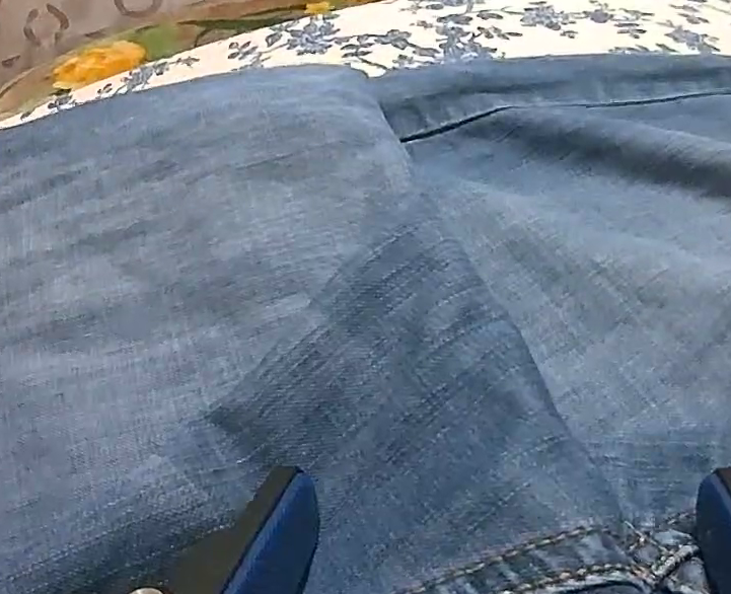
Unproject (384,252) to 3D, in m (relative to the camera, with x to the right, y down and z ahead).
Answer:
(0.004, -0.010, 0.140)

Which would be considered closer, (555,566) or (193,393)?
(555,566)

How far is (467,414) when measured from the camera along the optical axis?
0.113 meters

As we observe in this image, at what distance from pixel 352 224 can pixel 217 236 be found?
0.115 feet

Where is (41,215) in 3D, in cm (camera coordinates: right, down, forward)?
(-9.6, -2.4, 16.5)

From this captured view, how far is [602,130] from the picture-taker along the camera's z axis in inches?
8.16

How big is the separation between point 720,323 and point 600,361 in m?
0.035

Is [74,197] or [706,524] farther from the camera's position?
[74,197]

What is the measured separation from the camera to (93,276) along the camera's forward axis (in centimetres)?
15.5

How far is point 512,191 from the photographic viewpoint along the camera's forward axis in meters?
0.201

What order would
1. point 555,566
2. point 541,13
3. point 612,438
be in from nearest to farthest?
point 555,566 < point 612,438 < point 541,13

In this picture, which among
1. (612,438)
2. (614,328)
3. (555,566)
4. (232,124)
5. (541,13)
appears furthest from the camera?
(541,13)

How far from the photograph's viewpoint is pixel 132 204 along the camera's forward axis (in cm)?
16.5

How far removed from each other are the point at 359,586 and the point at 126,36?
1402 mm

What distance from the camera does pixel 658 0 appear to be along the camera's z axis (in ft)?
1.154

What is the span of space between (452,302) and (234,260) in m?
0.056

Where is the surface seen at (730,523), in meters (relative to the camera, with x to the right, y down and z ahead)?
(0.056, 0.036, 0.082)

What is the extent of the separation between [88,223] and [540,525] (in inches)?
5.45

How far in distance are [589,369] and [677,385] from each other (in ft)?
0.072

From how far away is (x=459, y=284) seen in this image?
132 millimetres

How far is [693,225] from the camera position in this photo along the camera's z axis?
17.5cm

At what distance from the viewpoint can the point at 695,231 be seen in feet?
0.567

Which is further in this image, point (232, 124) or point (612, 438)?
point (232, 124)
